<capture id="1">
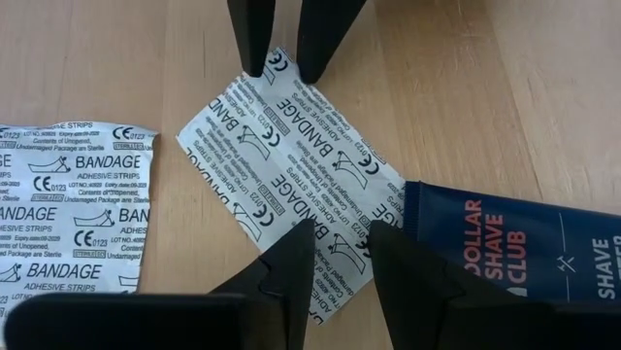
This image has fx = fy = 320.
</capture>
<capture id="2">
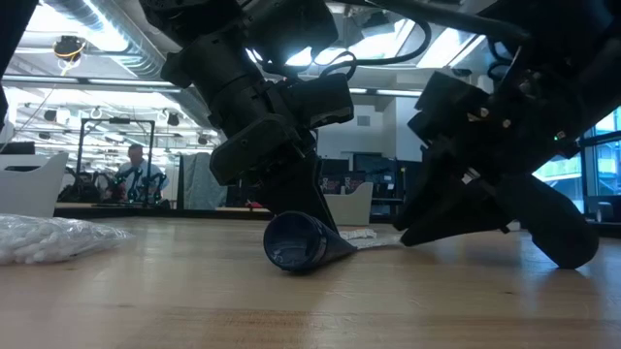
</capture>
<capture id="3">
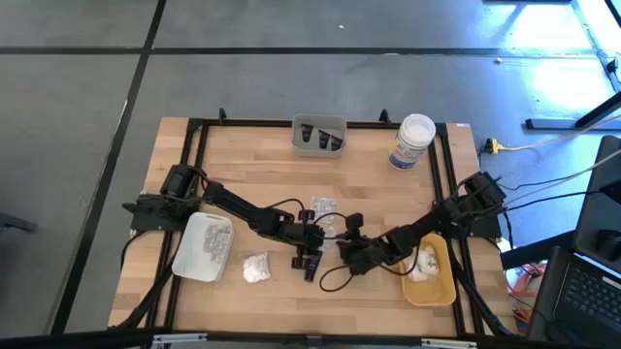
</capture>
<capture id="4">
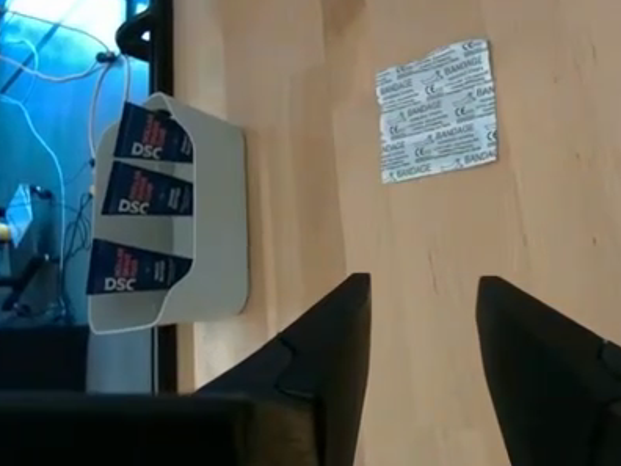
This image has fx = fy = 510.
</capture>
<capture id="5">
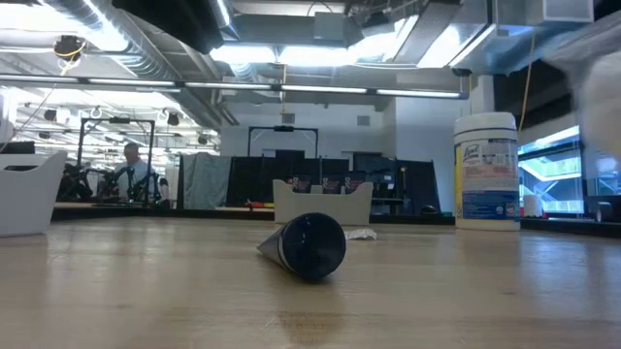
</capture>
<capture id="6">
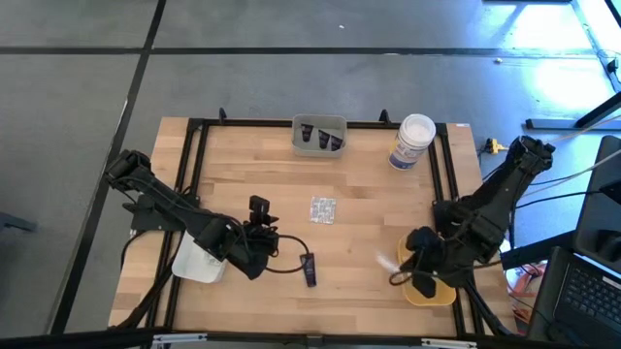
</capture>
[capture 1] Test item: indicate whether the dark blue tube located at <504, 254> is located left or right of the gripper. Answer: right
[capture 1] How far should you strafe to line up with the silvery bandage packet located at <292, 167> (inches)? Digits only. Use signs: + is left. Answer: 0.7
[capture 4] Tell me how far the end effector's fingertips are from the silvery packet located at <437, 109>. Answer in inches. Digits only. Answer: 9.8
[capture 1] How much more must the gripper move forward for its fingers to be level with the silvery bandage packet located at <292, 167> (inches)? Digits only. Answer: 0.5
